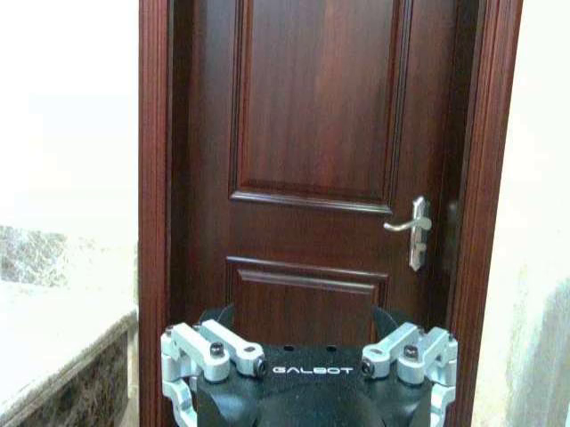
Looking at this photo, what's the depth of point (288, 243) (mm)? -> That's 746 millimetres.
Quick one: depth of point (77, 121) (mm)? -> Around 674 millimetres.
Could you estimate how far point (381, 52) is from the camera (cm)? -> The camera is 70.4 centimetres from point (381, 52).
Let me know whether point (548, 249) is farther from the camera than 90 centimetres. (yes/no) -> no
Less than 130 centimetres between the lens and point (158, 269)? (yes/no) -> yes
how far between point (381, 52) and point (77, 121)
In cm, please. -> Close to 72.7 centimetres.
